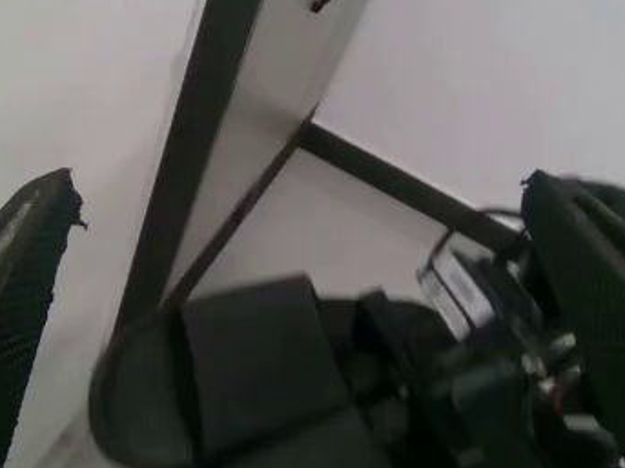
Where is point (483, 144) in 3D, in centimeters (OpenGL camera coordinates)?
(30.6, 16.4, -111.2)

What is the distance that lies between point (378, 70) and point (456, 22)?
156 mm

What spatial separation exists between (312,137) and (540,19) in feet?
1.481

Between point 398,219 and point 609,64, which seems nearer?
point 609,64

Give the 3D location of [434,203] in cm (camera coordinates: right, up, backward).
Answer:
(23.4, 6.2, -120.2)

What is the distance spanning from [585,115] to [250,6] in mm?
772

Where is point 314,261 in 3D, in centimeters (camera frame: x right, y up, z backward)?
(-0.3, -4.7, -104.0)

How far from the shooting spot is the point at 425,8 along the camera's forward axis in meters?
0.998

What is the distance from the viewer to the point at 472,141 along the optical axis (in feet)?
3.650

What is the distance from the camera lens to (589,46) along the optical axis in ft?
3.189

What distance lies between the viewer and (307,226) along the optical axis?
1086 millimetres

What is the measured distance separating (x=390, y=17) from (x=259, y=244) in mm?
452

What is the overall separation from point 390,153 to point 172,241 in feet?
2.289

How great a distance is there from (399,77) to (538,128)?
10.09 inches

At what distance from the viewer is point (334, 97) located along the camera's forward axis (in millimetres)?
1132

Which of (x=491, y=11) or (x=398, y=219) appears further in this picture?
(x=398, y=219)

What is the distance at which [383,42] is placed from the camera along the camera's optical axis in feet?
3.441

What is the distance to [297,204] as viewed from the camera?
1.111m

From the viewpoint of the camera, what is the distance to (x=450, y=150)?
1.136 meters

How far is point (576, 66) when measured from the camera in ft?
3.263
